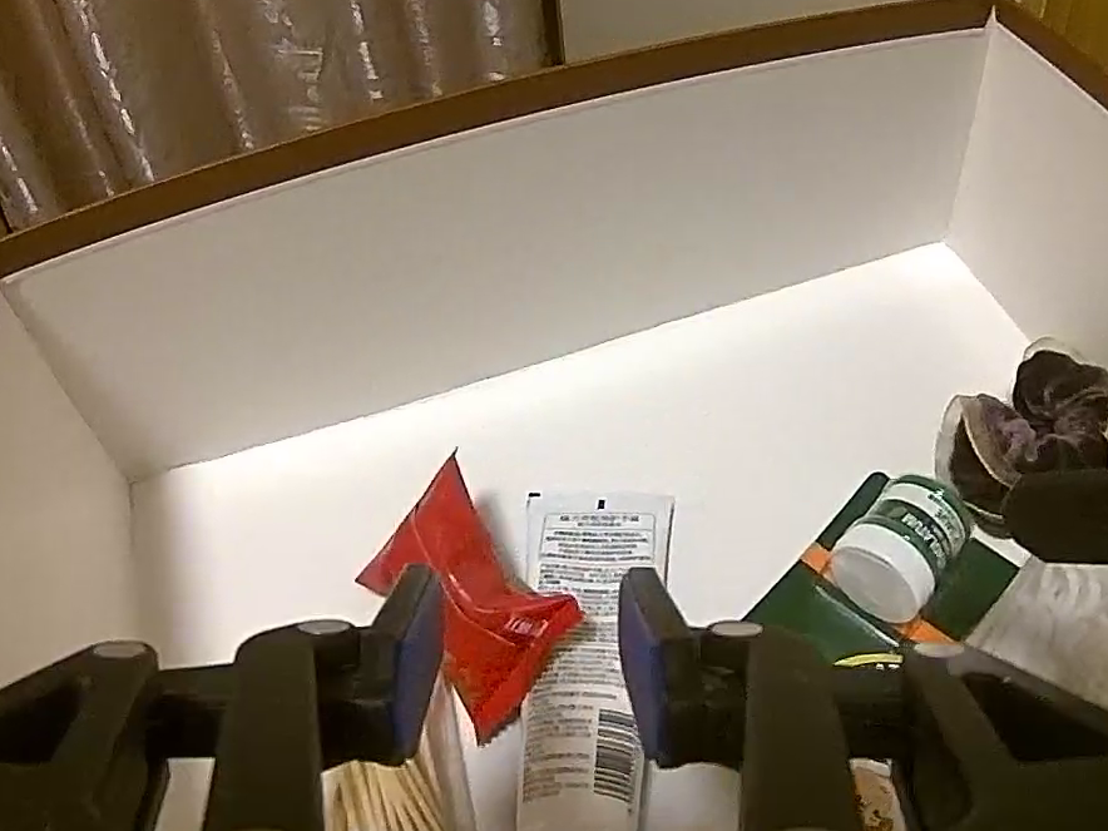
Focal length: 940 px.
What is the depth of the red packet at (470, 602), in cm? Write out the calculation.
True span ≈ 5.7 cm
Opposite edges: (402, 520), (534, 678)
Span in the image = sqrt((534 - 402)^2 + (678 - 520)^2) = 206 px
Depth = focal length * true span / span in the image = 940 * 5.7 / 206 = 26.0 cm
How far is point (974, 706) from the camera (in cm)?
7.9
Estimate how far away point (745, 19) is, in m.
0.77
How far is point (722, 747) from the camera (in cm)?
10.1
